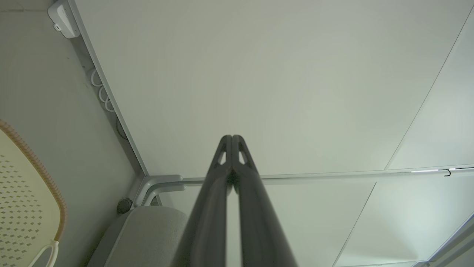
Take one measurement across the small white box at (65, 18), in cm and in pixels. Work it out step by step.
True size: about 5.7 cm
Endpoints: (54, 23), (73, 16)
Size in pixels = sqrt((73 - 54)^2 + (23 - 16)^2) = 20 px
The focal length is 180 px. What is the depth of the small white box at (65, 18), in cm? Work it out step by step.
Depth = focal length * true size / size in pixels = 180 * 5.7 / 20 = 51.3 cm
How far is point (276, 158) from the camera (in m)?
0.828
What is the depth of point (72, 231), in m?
0.537
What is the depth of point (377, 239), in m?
1.224
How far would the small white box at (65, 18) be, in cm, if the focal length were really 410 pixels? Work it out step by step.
Depth = focal length * true size / size in pixels = 410 * 5.7 / 20 = 116.8 cm
